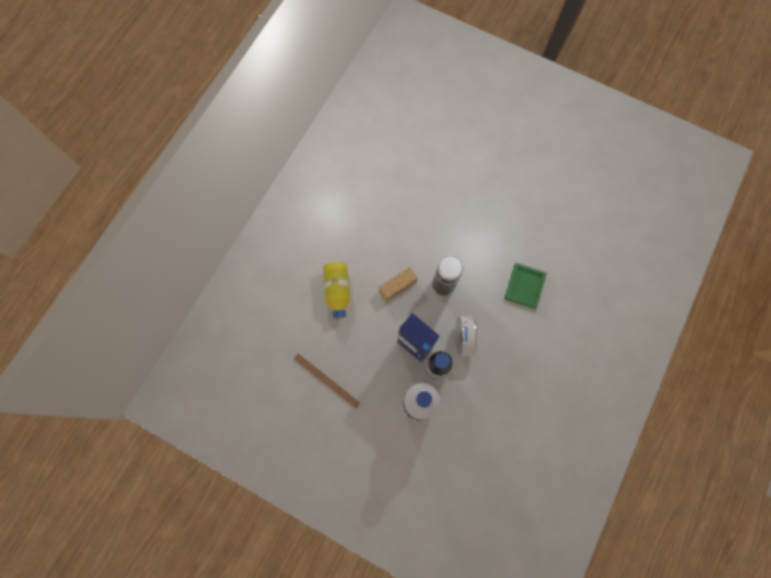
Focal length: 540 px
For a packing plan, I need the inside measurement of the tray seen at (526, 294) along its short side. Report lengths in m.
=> 0.058
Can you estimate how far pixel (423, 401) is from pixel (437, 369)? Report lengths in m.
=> 0.109
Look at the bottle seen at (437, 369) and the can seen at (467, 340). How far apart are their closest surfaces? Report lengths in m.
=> 0.024
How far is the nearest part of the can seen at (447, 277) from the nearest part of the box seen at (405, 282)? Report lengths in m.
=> 0.035
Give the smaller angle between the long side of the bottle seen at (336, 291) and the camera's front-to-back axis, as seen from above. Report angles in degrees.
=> 8
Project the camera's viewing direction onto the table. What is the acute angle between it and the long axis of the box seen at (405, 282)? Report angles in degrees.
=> 54
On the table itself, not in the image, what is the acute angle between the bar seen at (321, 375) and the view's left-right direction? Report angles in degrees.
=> 38
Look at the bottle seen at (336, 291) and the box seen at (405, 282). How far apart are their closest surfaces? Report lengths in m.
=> 0.064
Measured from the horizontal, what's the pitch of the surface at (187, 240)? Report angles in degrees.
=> 90
